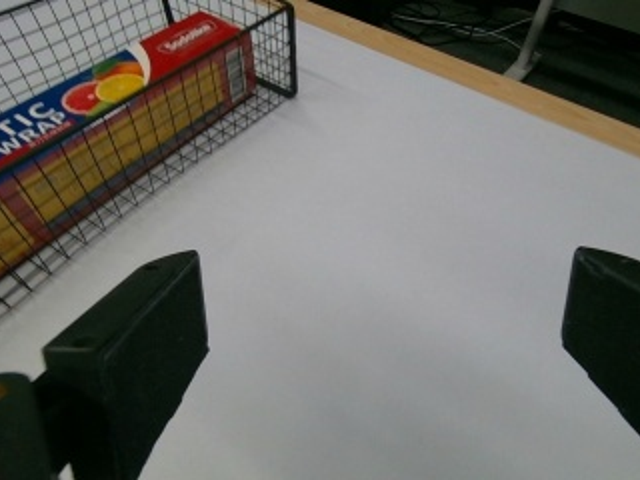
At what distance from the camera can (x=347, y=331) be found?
248 mm

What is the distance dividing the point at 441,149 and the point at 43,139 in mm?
266

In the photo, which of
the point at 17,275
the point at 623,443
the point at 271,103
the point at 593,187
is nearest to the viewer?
the point at 623,443

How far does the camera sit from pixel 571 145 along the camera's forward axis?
343 mm

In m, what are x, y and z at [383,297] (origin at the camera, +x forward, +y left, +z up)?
(0.261, -0.038, -0.034)

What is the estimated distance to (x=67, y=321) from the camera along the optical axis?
249 mm

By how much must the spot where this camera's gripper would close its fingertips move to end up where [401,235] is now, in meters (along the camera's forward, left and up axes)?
(0.177, -0.039, 0.010)

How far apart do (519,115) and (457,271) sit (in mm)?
181

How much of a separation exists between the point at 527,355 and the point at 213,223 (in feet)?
0.69

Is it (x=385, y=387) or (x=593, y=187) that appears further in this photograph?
(x=593, y=187)

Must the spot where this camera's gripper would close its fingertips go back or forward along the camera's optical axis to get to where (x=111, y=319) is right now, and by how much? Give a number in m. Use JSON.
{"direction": "back", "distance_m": 0.043}

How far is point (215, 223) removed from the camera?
29.2 cm

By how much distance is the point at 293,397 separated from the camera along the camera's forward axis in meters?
0.23

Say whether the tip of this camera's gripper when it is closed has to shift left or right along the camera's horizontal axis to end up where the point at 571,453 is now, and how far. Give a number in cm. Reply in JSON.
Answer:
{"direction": "right", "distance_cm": 11.0}

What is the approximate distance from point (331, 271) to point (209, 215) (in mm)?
93

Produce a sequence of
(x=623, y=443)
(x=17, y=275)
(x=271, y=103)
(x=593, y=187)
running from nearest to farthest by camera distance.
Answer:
(x=623, y=443) → (x=17, y=275) → (x=593, y=187) → (x=271, y=103)

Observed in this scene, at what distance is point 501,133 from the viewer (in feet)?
1.15

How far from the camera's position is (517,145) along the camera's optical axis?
1.124 ft

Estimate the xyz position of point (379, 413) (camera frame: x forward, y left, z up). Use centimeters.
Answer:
(22.1, -3.0, -8.9)

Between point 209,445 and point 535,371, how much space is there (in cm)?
17.6

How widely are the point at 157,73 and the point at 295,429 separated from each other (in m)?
0.24

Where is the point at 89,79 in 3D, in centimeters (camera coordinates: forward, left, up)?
(28.8, 14.8, 10.4)

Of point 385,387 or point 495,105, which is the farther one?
point 495,105

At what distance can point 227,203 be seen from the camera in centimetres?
30.4

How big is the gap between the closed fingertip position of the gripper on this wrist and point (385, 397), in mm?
138

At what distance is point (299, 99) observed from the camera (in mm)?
374

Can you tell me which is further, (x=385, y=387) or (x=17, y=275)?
(x=17, y=275)
